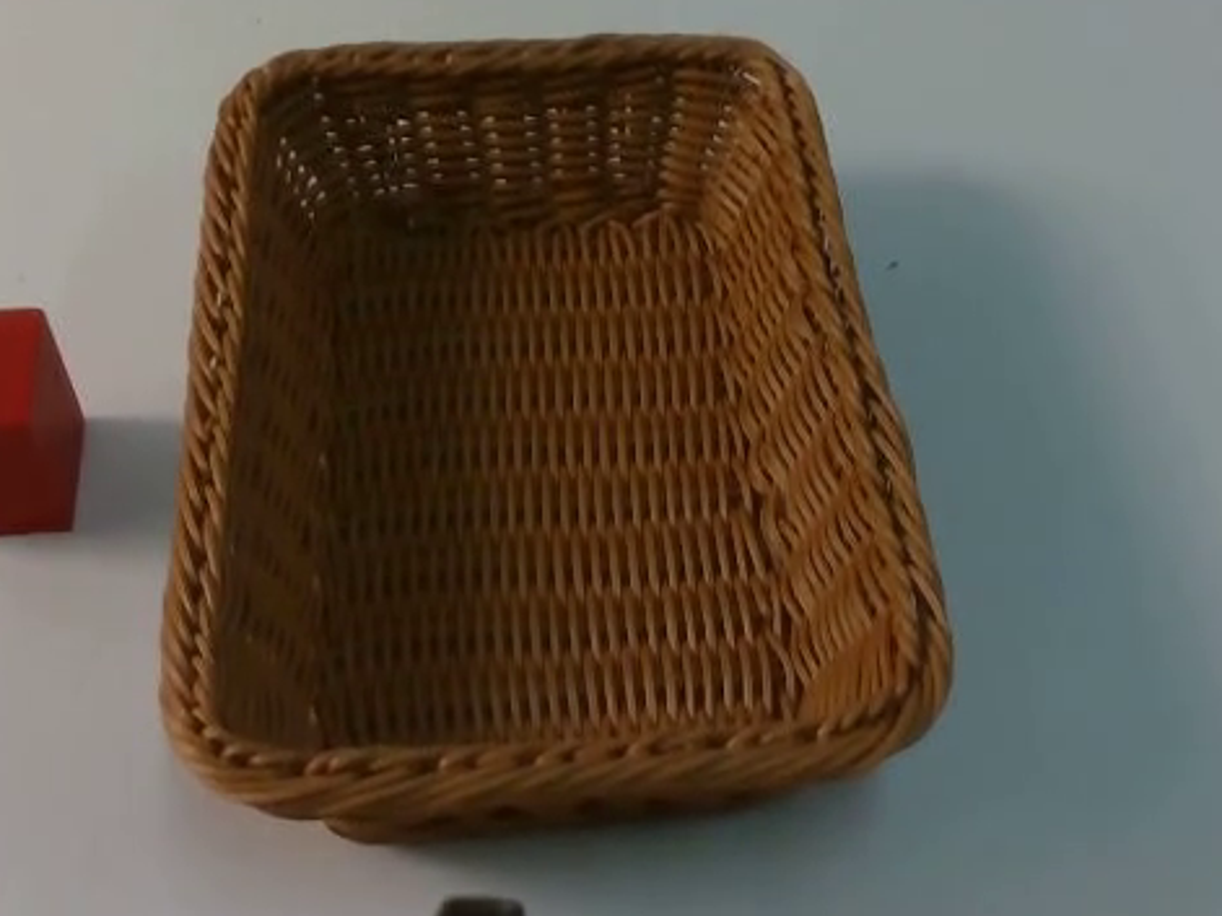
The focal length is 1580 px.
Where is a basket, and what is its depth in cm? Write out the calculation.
Pixel: (203, 574)
Edge pixels: (184, 450), (905, 425)
Size in the image = sqrt((905 - 184)**2 + (450 - 425)**2) = 721 px
Real size ~ 20.6 cm
Depth = focal length * real size / size in the image = 1580 * 20.6 / 721 = 45.1 cm
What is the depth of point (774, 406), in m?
0.518
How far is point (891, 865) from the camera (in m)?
0.442
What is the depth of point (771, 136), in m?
0.547
